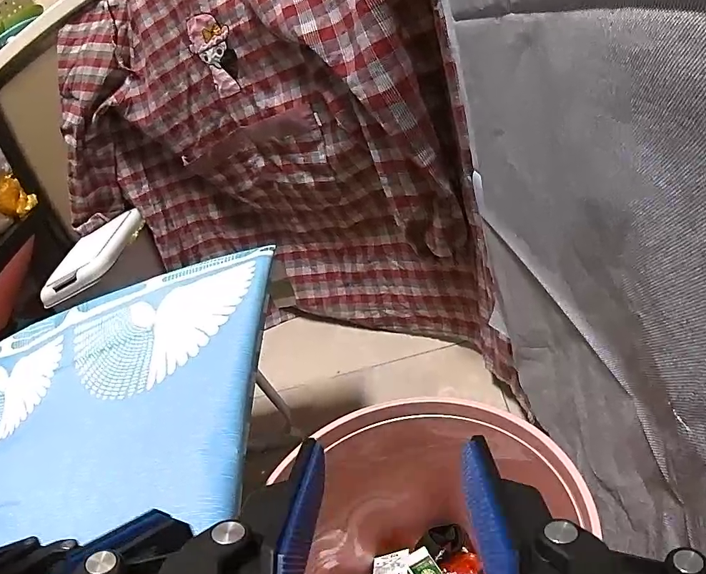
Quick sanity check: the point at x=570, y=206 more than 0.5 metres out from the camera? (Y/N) N
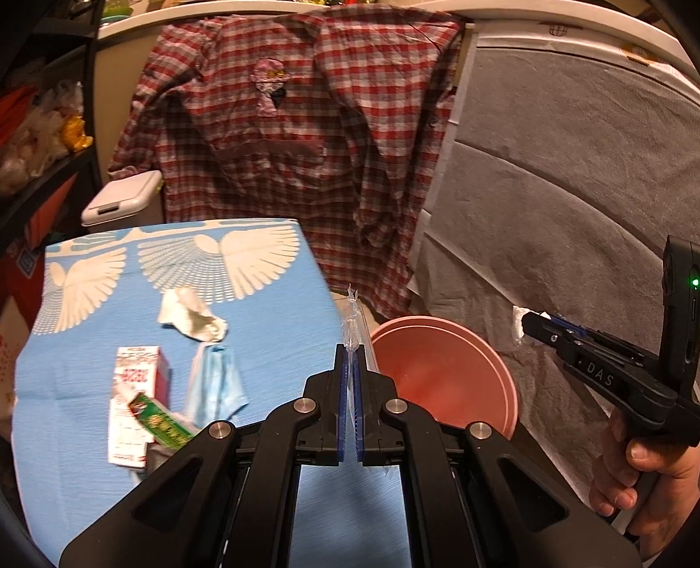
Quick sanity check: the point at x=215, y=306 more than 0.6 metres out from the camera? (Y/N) N
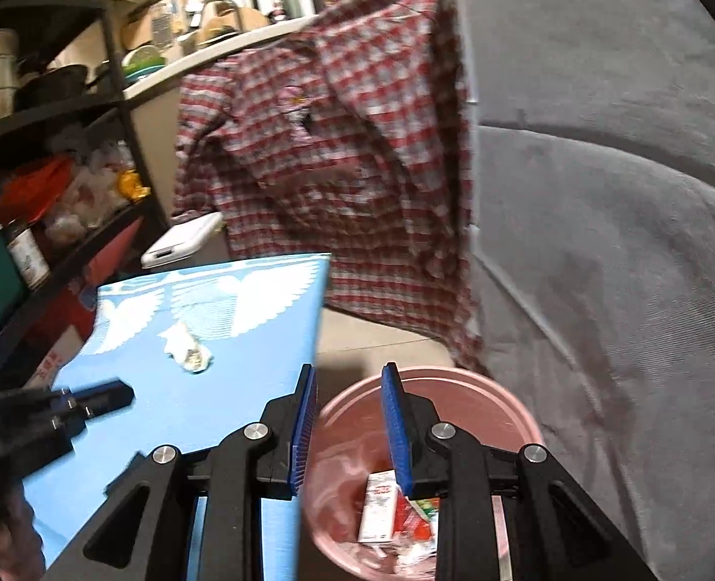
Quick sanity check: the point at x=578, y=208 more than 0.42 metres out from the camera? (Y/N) N
